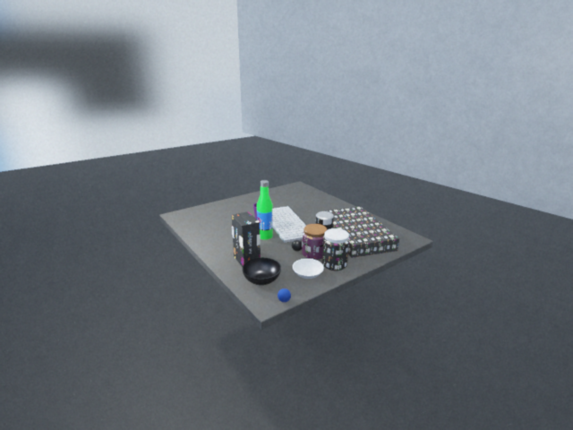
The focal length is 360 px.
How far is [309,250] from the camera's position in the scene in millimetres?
1267

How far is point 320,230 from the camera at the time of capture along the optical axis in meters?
1.26

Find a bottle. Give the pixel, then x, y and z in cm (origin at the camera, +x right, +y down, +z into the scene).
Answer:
(265,212), at (-8.0, -0.9, 136.8)

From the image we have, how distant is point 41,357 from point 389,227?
69.13 inches

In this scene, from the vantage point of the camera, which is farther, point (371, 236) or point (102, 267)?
point (102, 267)

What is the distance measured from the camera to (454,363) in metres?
1.73

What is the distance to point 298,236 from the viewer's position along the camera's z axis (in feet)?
4.63

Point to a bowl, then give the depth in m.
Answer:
(261, 270), 1.202 m

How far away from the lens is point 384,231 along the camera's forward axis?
1.38 metres

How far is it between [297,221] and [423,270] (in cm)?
132.6

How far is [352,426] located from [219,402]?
55.5cm

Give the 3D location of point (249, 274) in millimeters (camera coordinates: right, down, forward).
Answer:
(-122, 195, 1175)

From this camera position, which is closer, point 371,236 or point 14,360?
point 371,236

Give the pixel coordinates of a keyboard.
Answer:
[287,224]

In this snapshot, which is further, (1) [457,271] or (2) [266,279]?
(1) [457,271]

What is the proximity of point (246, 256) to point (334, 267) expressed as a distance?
0.976ft

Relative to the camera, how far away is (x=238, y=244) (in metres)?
1.22

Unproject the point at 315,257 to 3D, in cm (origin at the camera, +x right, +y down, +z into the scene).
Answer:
(10.3, 15.1, 127.3)

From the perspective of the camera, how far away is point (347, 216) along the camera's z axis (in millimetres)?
1497

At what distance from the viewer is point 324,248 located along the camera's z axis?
1.21 meters
